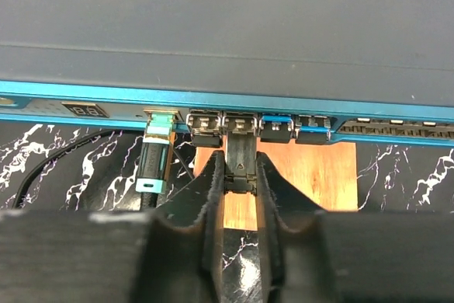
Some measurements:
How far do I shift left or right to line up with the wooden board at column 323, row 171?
right 110 millimetres
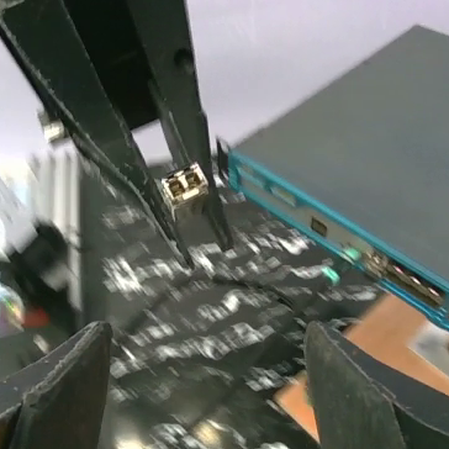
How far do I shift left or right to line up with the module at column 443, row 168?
right 186 millimetres
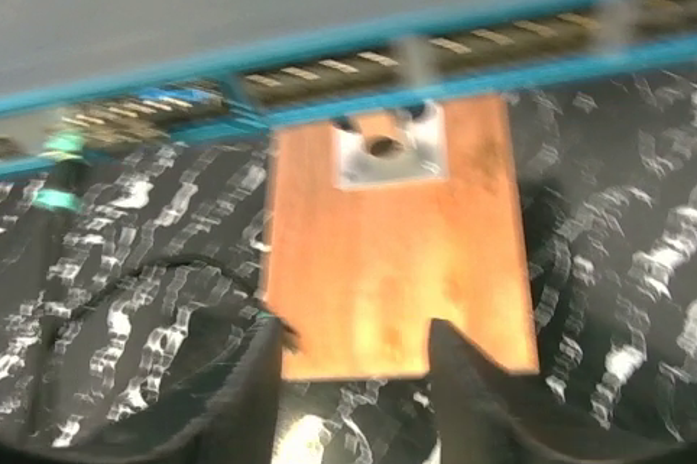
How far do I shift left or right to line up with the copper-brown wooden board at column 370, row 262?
right 11 millimetres
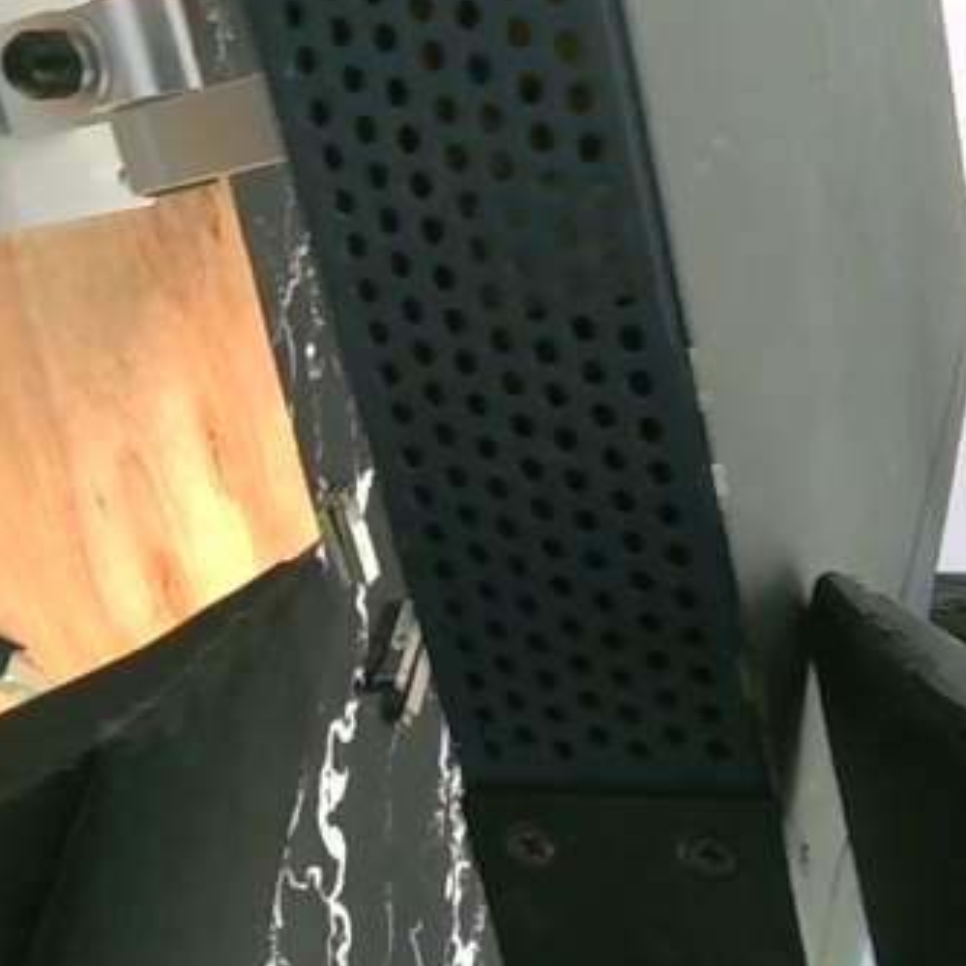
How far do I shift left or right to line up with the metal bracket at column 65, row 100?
left 178 millimetres
